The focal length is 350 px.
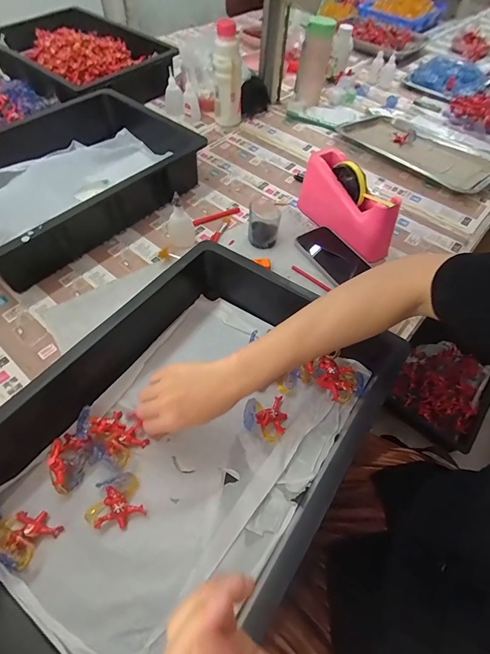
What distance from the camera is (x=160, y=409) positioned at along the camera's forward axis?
1.144ft

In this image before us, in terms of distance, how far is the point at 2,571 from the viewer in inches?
12.95

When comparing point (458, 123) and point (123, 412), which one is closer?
point (123, 412)

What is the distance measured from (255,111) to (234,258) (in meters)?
0.622

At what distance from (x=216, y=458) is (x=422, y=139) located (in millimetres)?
913

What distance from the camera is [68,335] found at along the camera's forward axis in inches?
19.75

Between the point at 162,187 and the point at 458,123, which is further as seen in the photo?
the point at 458,123

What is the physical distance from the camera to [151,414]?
13.95 inches

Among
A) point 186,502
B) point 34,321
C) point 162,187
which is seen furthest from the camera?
point 162,187

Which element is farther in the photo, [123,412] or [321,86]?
[321,86]

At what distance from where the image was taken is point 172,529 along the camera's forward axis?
35.6 cm

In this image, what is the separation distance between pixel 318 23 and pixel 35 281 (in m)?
0.857

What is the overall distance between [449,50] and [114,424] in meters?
1.558

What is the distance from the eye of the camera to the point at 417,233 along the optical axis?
65.0cm

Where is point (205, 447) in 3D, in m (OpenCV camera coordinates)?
(-0.046, 0.141, 0.406)

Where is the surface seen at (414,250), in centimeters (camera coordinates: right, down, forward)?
(30.6, -13.7, 62.8)

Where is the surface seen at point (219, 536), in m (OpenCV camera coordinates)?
(-0.026, 0.214, 0.355)

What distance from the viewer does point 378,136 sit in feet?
2.879

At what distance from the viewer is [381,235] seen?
22.94 inches

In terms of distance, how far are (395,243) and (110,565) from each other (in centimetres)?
63.9

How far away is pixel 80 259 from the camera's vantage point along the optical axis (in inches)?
23.56

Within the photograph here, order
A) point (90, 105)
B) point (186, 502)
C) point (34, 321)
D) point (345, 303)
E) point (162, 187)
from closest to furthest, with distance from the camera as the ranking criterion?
point (345, 303)
point (186, 502)
point (34, 321)
point (162, 187)
point (90, 105)

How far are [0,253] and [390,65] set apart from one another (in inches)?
46.57
